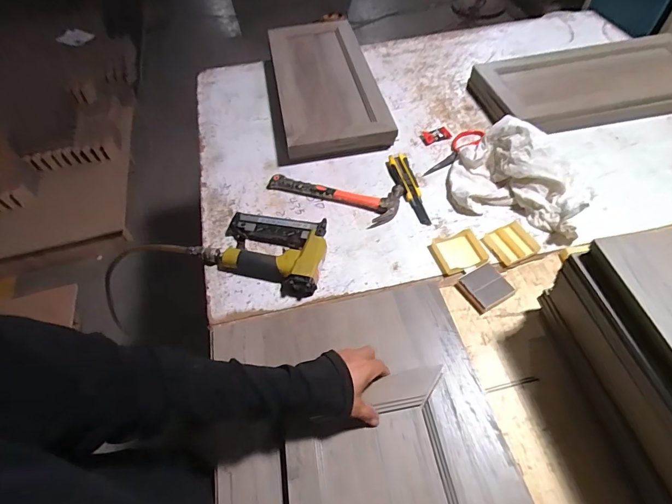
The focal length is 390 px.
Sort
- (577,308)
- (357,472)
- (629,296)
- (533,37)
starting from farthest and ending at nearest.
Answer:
1. (533,37)
2. (577,308)
3. (357,472)
4. (629,296)

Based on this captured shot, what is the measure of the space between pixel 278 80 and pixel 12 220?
4.716ft

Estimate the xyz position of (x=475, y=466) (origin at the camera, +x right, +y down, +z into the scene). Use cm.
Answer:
(16.8, 25.8, 46.4)

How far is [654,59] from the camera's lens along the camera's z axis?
90.4cm

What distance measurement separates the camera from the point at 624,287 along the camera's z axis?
0.431 meters

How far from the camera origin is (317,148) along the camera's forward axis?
2.615 feet

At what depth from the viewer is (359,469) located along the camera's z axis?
48.0 centimetres

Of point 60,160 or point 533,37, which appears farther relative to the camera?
point 60,160

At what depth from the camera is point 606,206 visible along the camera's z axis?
2.363 ft

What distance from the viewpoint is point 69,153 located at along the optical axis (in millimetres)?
1647

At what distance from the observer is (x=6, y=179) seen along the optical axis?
1558mm

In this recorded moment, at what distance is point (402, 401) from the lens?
20.51 inches

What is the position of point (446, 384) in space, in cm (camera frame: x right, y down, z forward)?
(15.3, 18.3, 53.3)

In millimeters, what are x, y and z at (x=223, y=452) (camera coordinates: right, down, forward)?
(-143, 255, 491)

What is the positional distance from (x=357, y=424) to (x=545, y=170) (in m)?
0.548

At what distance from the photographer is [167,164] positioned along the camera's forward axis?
189.7 centimetres

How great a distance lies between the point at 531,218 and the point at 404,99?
1.428 ft

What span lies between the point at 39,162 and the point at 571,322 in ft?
6.419

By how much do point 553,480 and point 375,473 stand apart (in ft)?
0.719

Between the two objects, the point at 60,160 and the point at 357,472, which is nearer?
the point at 357,472

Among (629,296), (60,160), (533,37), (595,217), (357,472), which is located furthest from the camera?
(60,160)

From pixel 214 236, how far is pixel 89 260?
1146mm

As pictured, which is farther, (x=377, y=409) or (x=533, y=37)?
(x=533, y=37)
